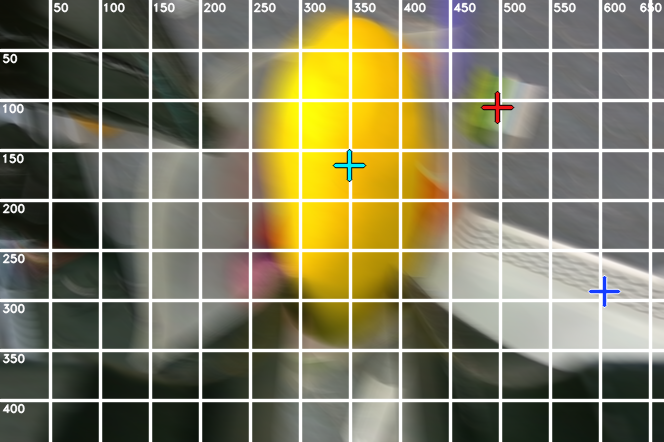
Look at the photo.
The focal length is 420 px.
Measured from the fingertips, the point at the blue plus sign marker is 29.1 centimeters away.
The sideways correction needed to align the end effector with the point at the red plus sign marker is 14.5 centimeters right.
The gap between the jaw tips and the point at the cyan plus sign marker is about 4.3 centimeters.
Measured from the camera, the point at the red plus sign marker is 41.5 centimeters away.
